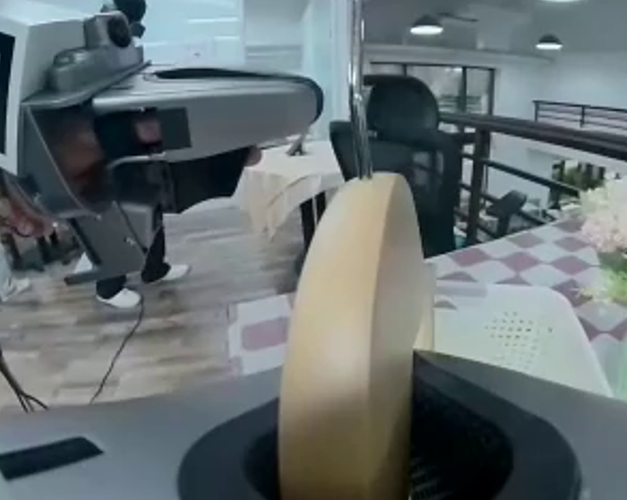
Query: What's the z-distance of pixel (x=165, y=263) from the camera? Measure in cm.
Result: 244.3 cm
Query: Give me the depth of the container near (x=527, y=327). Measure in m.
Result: 0.337 m
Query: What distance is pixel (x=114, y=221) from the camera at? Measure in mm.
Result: 174 mm
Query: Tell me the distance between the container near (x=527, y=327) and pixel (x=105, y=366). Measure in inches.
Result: 74.6 in
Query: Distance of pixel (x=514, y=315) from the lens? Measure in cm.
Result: 33.8 cm
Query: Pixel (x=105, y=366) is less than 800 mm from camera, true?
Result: no
